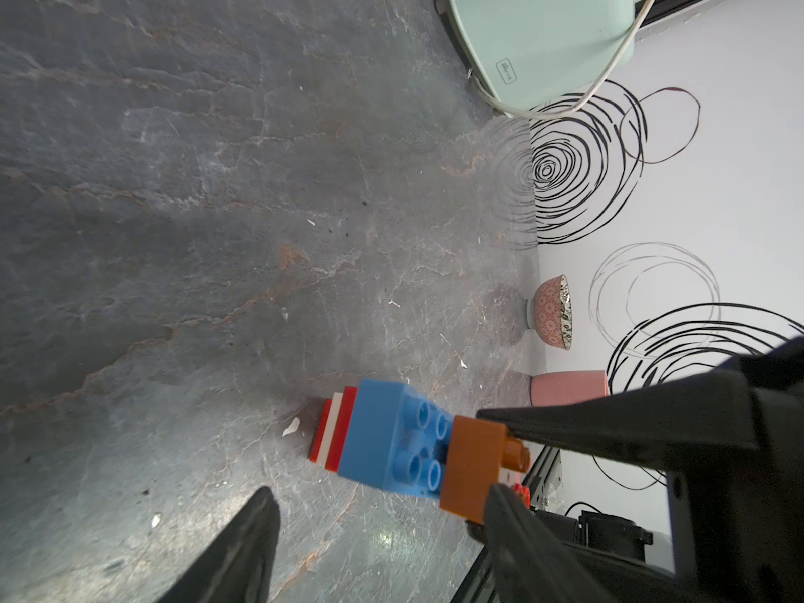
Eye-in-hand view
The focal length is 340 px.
The orange brick at <473, 465> must be brought in line with the gripper. Does it move left or right in the image?

left

Considering only straight-line distance, is the blue brick at <393, 443> more than 3 cm from the gripper's fingertips?

no

